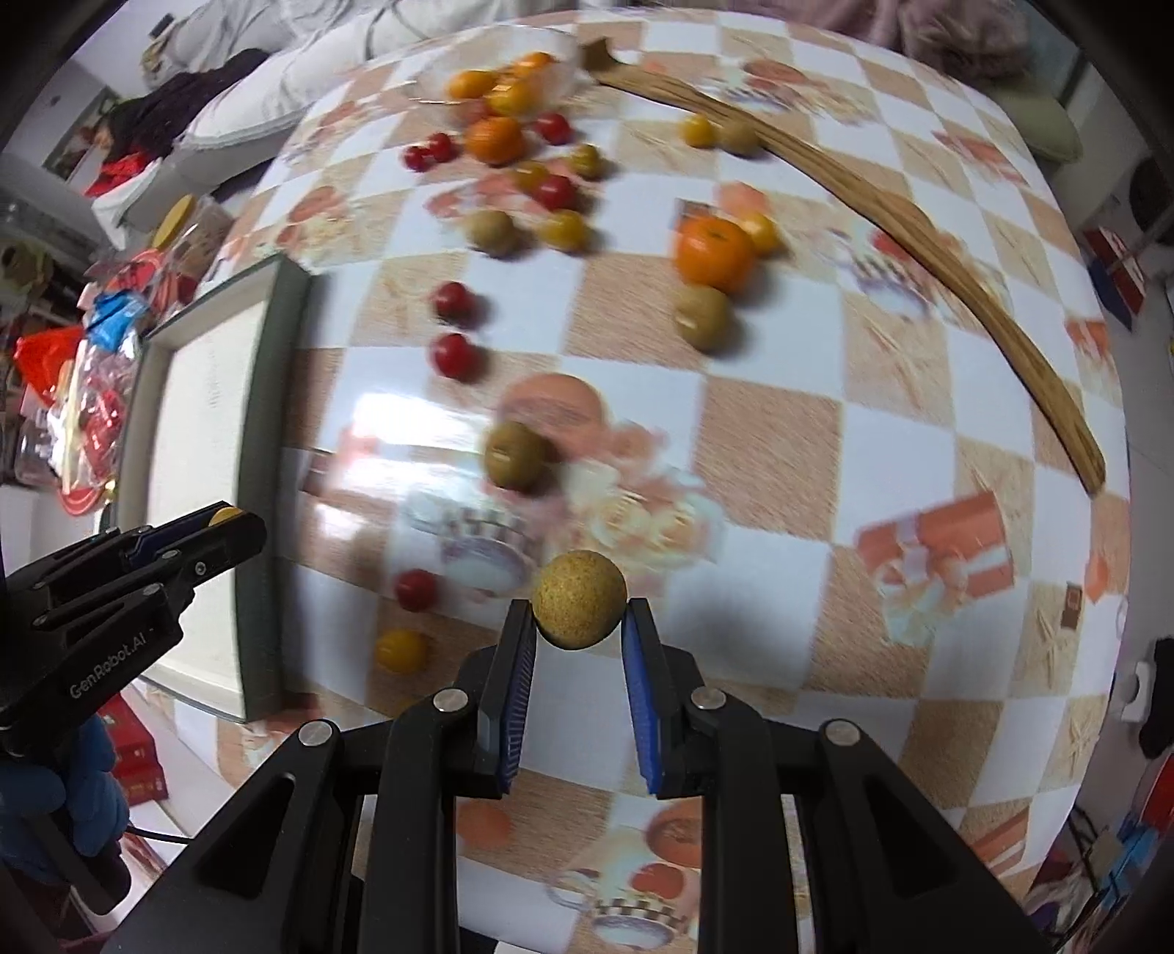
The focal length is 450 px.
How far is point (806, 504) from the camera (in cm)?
17.3
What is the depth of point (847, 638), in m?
0.162
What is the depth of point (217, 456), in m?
0.238
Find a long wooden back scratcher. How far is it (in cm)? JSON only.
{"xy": [886, 210], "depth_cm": 17.1}
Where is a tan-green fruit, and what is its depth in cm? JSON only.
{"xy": [580, 591], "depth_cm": 10.9}
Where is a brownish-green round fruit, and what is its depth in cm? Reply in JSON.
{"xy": [515, 452], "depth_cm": 17.6}
